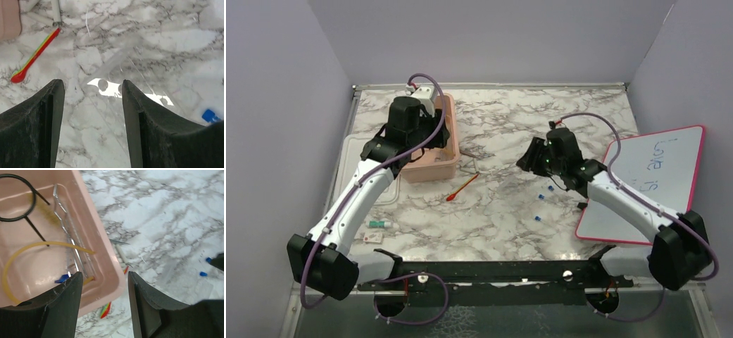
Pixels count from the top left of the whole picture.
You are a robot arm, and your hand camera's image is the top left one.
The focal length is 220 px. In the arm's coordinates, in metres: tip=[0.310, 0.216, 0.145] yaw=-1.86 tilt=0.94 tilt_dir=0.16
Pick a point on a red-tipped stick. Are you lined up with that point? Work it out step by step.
Red-tipped stick: pixel (34, 58)
Going straight down, the gripper lands at: (150, 66)
Gap right in the picture: about -0.191 m
Gap up in the picture: about 0.006 m
Picture right, in the arm's axes = (cos(yaw), sin(yaw)) = (cos(-1.86), sin(-1.86)) = (-0.285, -0.958)
Picture up, in the arm's axes = (-sin(yaw), cos(yaw)) = (0.958, -0.285)
Move = gap right * picture right + gap up * picture up = -0.191 * (-0.285, -0.958) + 0.006 * (0.958, -0.285) = (0.060, 0.181) m
Goal = tip + move = (0.310, 0.216) + (0.060, 0.181) = (0.370, 0.397) m
Length of the move = sqrt(0.060^2 + 0.181^2) = 0.191 m
Lined up (within 0.02 m)? 0.191 >= 0.02, so no
